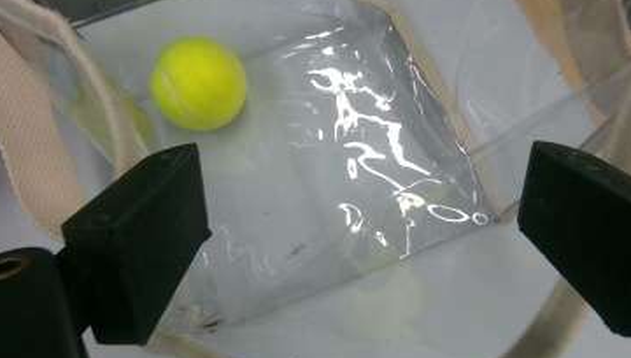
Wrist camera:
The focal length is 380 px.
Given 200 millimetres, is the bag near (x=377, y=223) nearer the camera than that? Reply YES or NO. NO
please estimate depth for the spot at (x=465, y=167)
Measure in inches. 11.5 inches
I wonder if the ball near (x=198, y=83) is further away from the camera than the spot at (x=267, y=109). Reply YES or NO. NO
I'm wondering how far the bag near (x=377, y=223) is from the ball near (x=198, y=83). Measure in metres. 0.161 metres
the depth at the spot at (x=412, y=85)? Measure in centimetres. 31.0 centimetres
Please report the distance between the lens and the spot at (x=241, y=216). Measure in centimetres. 29.3 centimetres
